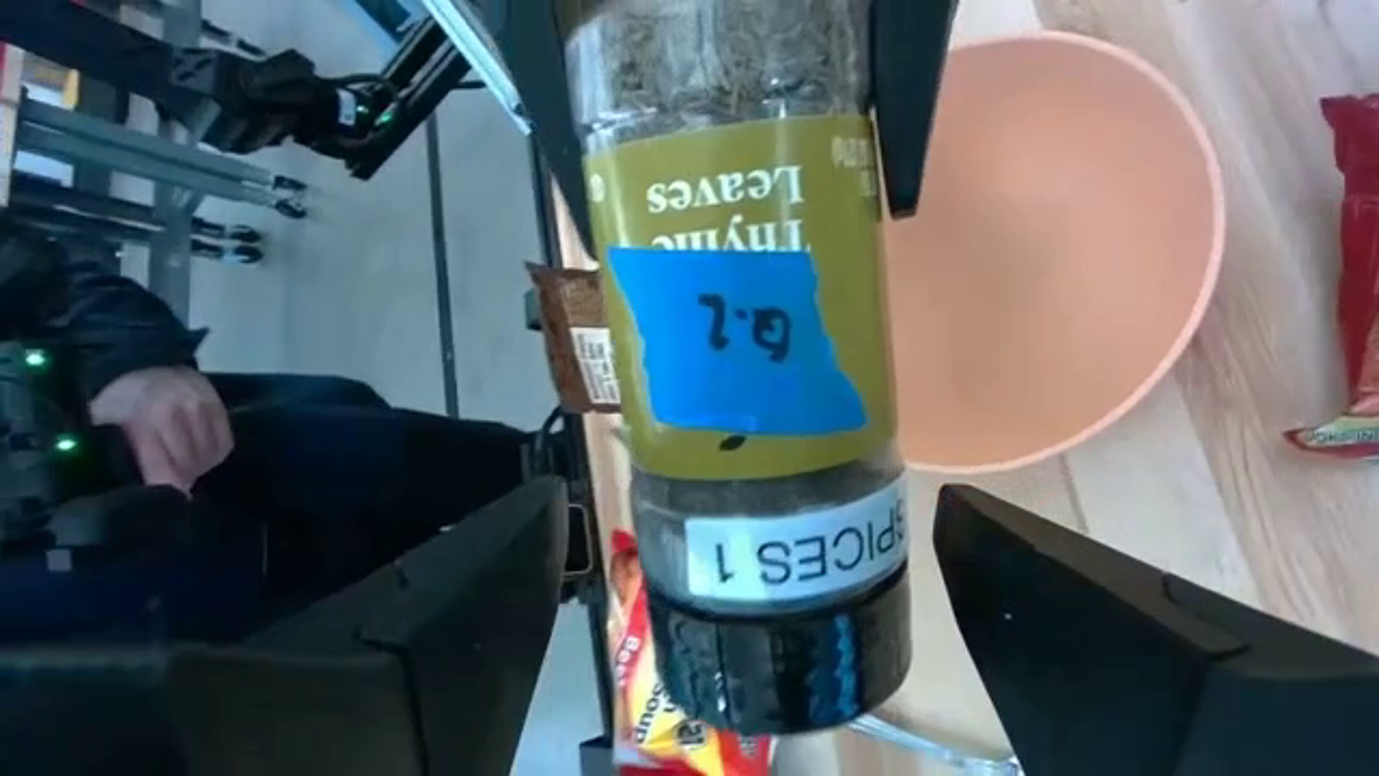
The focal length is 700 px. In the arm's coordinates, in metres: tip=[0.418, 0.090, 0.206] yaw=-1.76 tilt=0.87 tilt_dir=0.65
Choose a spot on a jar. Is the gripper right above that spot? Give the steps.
Jar: pixel (742, 324)
Going straight down, the gripper lands at: (756, 510)
Offset right in the image ≈ 0.014 m
Offset up in the image ≈ 0.023 m
Image right, in the arm's axes = (cos(yaw), sin(yaw)) = (cos(-1.76), sin(-1.76)) = (-0.188, -0.982)
Image up, in the arm's axes = (-sin(yaw), cos(yaw)) = (0.982, -0.188)
Move = offset right * image right + offset up * image up = 0.014 * (-0.188, -0.982) + 0.023 * (0.982, -0.188) = (0.020, -0.018) m
New position = tip + move = (0.418, 0.090) + (0.020, -0.018) = (0.438, 0.072) m
Length of the move = sqrt(0.020^2 + (-0.018)^2) = 0.027 m
Lined up (within 0.02 m)? 0.027 >= 0.02, so no
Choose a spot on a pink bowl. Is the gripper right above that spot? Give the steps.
Pink bowl: pixel (1080, 257)
Going straight down, the gripper lands at: (756, 510)
Offset right in the image ≈ 0.010 m
Offset up in the image ≈ 0.097 m
Image right, in the arm's axes = (cos(yaw), sin(yaw)) = (cos(-1.76), sin(-1.76)) = (-0.188, -0.982)
Image up, in the arm's axes = (-sin(yaw), cos(yaw)) = (0.982, -0.188)
Move = offset right * image right + offset up * image up = 0.010 * (-0.188, -0.982) + 0.097 * (0.982, -0.188) = (0.093, -0.028) m
New position = tip + move = (0.418, 0.090) + (0.093, -0.028) = (0.511, 0.062) m
Length of the move = sqrt(0.093^2 + (-0.028)^2) = 0.097 m
Lined up (within 0.02 m)? 0.097 >= 0.02, so no
